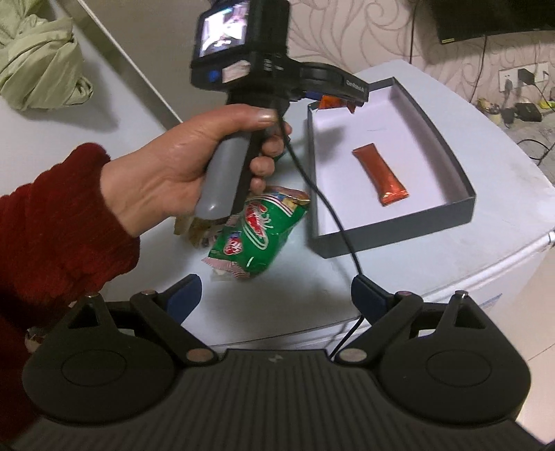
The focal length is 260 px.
Q1. Let me know the depth of the surface at x=177, y=22. Give it in centimetres. Answer in JSON.
A1. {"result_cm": 47.1}

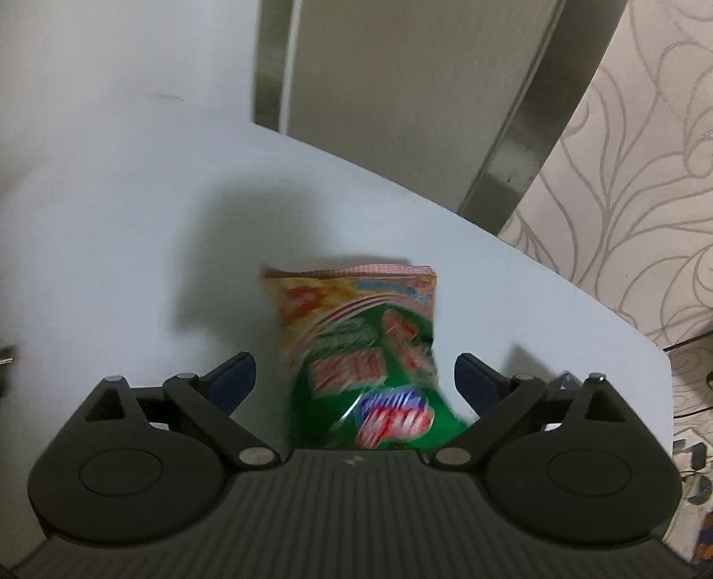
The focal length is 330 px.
Q2. Let me know the depth of the surface at x=144, y=100. Give it in centimetres. Answer in JSON.
A2. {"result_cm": 37.0}

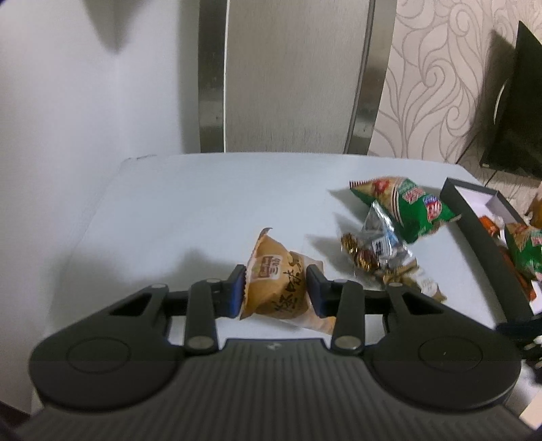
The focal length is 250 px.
Q3. Let me know the depth of the surface at x=299, y=148. Give it in centimetres. Answer in JSON.
A3. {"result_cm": 53.9}

